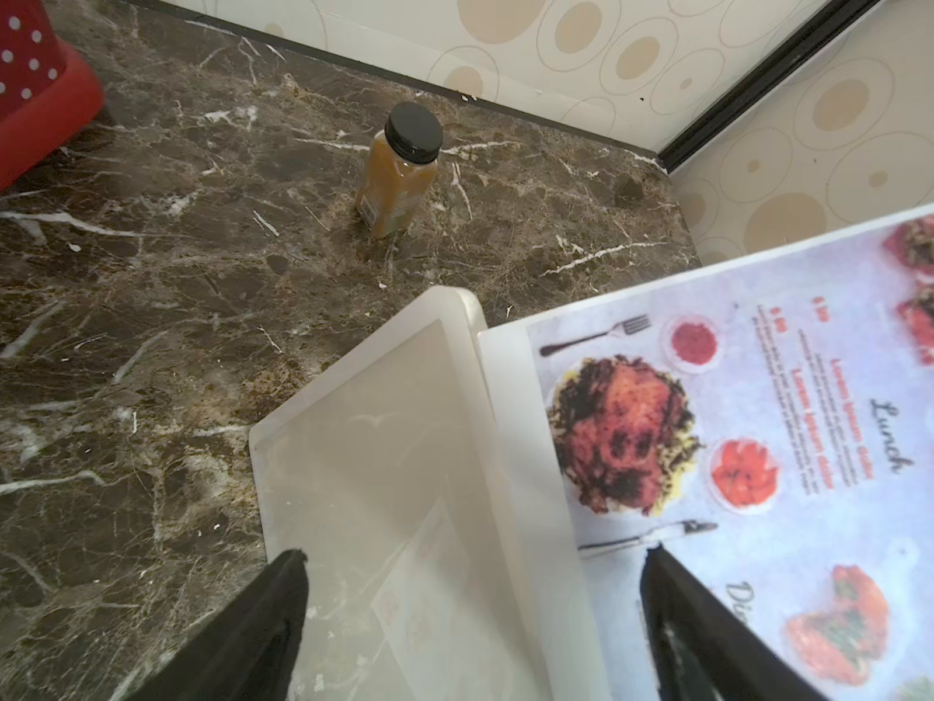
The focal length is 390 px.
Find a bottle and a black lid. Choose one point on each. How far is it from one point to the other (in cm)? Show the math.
Bottle: at (401, 169), depth ≈ 30.0 cm
Black lid: at (413, 129), depth ≈ 28.9 cm
Difference across the image ≈ 2.4 cm
Depth difference = 30.0 - 28.9 = 1.1 cm
Total distance = √(difference across the image² + depth difference²) = √(2.4² + 1.1²) = 2.6 cm
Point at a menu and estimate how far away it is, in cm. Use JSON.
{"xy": [790, 402], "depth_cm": 9.9}
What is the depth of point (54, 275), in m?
0.25
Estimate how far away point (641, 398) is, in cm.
10.8
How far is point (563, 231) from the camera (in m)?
0.50
